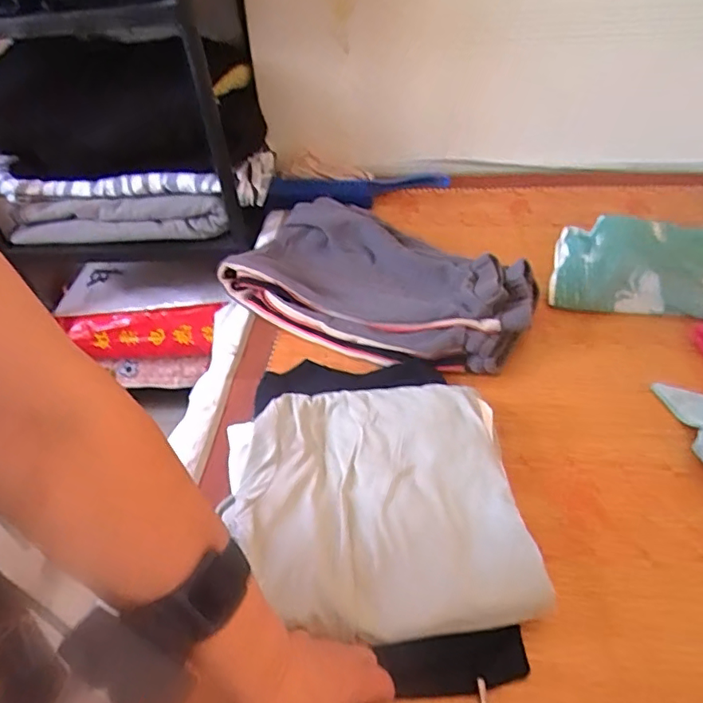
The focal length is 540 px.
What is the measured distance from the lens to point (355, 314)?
73.1 centimetres

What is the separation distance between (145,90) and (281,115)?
1.954 feet

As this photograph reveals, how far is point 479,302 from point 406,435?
197 millimetres

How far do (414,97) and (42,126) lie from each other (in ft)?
2.175

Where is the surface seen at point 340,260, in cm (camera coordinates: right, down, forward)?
(-1.7, -14.2, 84.7)

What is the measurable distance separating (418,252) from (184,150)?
0.431 metres

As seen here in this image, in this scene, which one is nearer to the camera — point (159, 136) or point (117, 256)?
point (159, 136)

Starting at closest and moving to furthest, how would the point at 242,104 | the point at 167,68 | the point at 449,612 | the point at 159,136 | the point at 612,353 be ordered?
the point at 449,612 → the point at 612,353 → the point at 167,68 → the point at 159,136 → the point at 242,104

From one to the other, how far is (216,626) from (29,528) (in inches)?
4.35

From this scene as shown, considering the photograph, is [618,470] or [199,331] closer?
[618,470]

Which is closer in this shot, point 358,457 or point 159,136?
point 358,457

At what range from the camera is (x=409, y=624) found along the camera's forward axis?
44.3 cm

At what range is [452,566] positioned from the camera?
456 mm

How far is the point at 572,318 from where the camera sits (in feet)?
2.427

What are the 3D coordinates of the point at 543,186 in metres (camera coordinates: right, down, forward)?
(0.336, -0.290, 0.949)

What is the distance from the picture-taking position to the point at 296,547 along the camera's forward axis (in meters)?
0.473

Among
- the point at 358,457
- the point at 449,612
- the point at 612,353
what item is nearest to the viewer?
the point at 449,612

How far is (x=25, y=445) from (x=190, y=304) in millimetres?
852

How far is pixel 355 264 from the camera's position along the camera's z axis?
0.833 metres

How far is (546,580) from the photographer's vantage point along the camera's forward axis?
0.456m

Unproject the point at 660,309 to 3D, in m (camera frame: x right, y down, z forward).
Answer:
(0.407, -0.055, 0.713)

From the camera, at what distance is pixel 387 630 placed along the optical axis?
17.37 inches

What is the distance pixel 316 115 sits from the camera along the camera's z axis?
128.8cm
